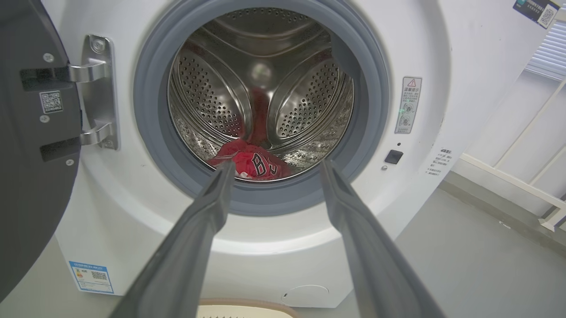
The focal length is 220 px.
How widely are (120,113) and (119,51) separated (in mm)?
78

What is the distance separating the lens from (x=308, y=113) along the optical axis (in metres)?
0.721

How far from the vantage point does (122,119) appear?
0.285 m

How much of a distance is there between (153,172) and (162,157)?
0.035 m

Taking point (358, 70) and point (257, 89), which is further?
point (257, 89)

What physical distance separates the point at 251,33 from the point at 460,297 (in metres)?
1.090

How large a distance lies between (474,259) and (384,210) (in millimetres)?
913

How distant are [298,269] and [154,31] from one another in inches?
18.57

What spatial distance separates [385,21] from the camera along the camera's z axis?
0.249m

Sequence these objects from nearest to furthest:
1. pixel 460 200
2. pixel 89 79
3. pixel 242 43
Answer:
pixel 89 79 < pixel 242 43 < pixel 460 200

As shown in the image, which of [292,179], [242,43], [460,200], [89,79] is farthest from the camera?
[460,200]

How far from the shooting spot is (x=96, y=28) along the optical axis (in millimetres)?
230

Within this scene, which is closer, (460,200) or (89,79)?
(89,79)

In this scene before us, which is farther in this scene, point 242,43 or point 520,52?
point 242,43

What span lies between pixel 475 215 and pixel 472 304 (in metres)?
0.718

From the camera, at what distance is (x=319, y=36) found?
0.586m

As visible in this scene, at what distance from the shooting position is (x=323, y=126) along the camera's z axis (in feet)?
2.346

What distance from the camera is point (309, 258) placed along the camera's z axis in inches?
17.29

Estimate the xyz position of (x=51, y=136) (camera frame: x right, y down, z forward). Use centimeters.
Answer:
(-23.5, -1.7, 21.4)

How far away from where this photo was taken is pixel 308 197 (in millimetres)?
382

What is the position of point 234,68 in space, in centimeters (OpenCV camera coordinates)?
(-13.4, -23.7, 61.5)

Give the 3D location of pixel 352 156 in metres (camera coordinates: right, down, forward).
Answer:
(0.112, 0.006, 0.350)

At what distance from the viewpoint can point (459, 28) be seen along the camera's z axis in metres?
0.242
